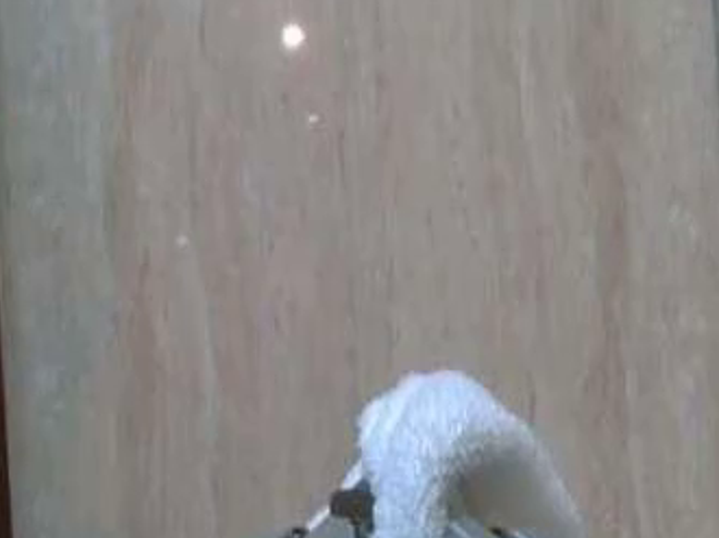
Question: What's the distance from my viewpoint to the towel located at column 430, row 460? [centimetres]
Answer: around 17.1 cm

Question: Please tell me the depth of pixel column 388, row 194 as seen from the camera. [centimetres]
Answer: around 46.9 cm

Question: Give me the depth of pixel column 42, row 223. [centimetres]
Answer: around 46.9 cm

